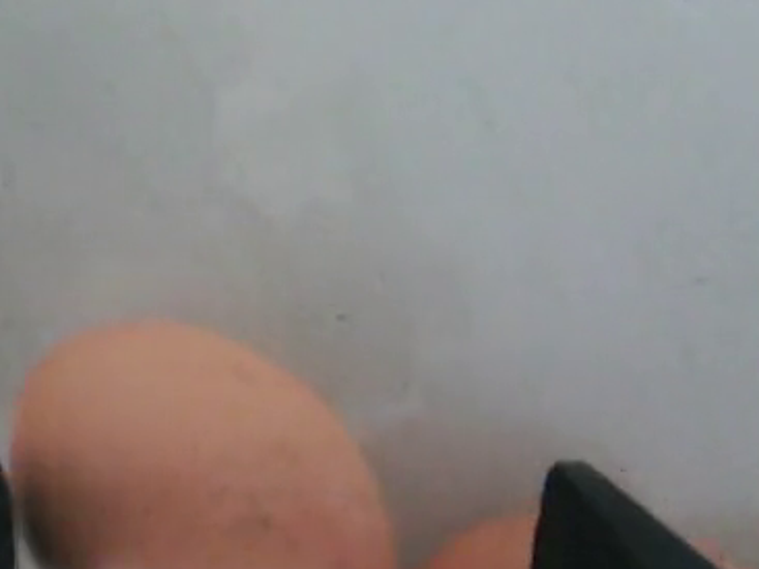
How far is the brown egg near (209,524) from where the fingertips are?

Approximately 1.1 centimeters.

